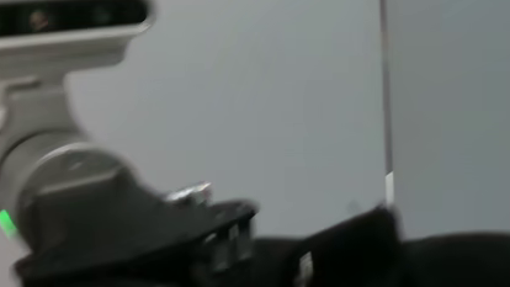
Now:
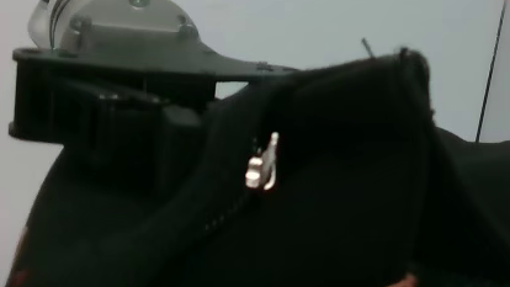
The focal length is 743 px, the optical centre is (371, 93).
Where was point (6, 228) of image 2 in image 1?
out of view
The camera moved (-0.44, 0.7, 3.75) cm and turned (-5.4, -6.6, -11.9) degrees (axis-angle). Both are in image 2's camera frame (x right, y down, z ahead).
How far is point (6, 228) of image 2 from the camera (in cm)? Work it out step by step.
In image 1: out of view, so can't triangulate
Depth by eye ≈ 70.5 cm
